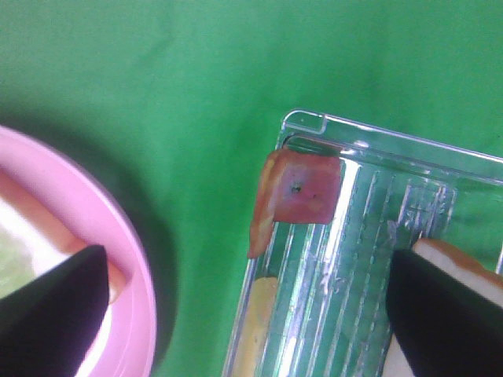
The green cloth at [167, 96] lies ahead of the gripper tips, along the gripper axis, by 11.4 cm.
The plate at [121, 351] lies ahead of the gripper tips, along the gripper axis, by 7.0 cm.
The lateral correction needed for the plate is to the left.
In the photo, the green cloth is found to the left of the gripper.
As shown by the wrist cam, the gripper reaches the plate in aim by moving down.
